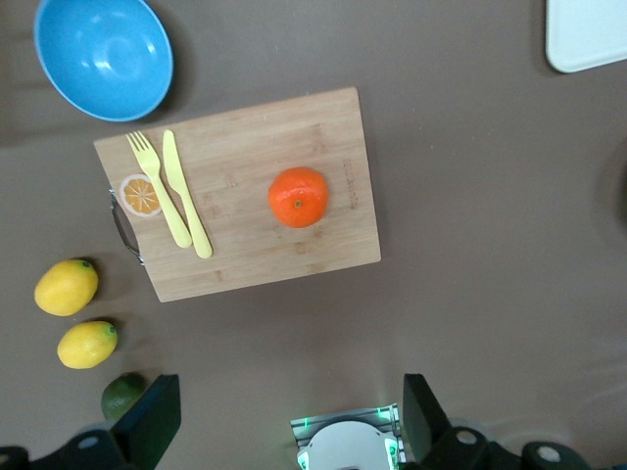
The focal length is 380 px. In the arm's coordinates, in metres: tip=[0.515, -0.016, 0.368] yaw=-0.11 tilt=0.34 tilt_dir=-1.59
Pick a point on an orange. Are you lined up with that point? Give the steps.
Orange: pixel (299, 191)
Where the gripper would land: (298, 186)
Offset right in the image ~ 0.001 m
Offset up in the image ~ -0.005 m
Image right, in the arm's axes = (cos(yaw), sin(yaw)) = (cos(-0.11), sin(-0.11)) = (0.994, -0.110)
Image up, in the arm's axes = (-sin(yaw), cos(yaw)) = (0.110, 0.994)
Move = offset right * image right + offset up * image up = 0.001 * (0.994, -0.110) + (-0.005) * (0.110, 0.994) = (0.000, -0.005) m
Goal = tip + move = (0.515, -0.016) + (0.000, -0.005) = (0.515, -0.021) m
Length of the move = sqrt(0.000**2 + (-0.005)**2) = 0.005 m
Lined up (within 0.02 m)? 0.005 < 0.02, so yes
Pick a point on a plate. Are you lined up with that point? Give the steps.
Plate: pixel (103, 51)
Where the gripper would land: (298, 186)
Offset right in the image ~ -0.215 m
Offset up in the image ~ 0.148 m
Image right, in the arm's axes = (cos(yaw), sin(yaw)) = (cos(-0.11), sin(-0.11)) = (0.994, -0.110)
Image up, in the arm's axes = (-sin(yaw), cos(yaw)) = (0.110, 0.994)
Move = offset right * image right + offset up * image up = -0.215 * (0.994, -0.110) + 0.148 * (0.110, 0.994) = (-0.197, 0.171) m
Goal = tip + move = (0.515, -0.016) + (-0.197, 0.171) = (0.318, 0.155) m
Length of the move = sqrt((-0.197)**2 + 0.171**2) = 0.261 m
Lined up (within 0.02 m)? 0.261 >= 0.02, so no
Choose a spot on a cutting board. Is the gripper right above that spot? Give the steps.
Cutting board: pixel (233, 152)
Where the gripper would land: (298, 186)
Offset right in the image ~ -0.081 m
Offset up in the image ~ 0.031 m
Image right, in the arm's axes = (cos(yaw), sin(yaw)) = (cos(-0.11), sin(-0.11)) = (0.994, -0.110)
Image up, in the arm's axes = (-sin(yaw), cos(yaw)) = (0.110, 0.994)
Move = offset right * image right + offset up * image up = -0.081 * (0.994, -0.110) + 0.031 * (0.110, 0.994) = (-0.077, 0.040) m
Goal = tip + move = (0.515, -0.016) + (-0.077, 0.040) = (0.438, 0.024) m
Length of the move = sqrt((-0.077)**2 + 0.040**2) = 0.087 m
Lined up (within 0.02 m)? 0.087 >= 0.02, so no
